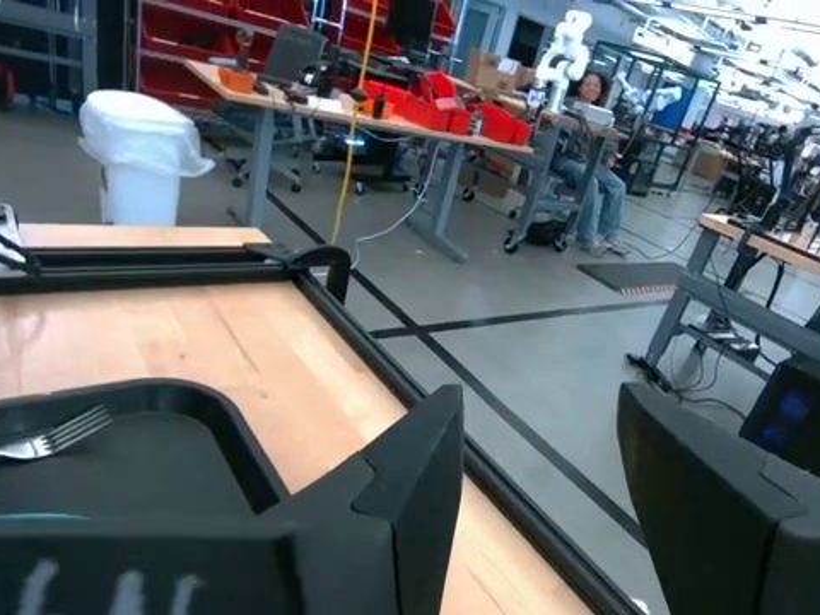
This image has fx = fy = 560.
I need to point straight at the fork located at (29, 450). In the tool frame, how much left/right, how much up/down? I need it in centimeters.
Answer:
It's 33.2 cm left and 17.2 cm down.
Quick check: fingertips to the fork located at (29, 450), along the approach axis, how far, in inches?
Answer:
Approximately 9.1 in.
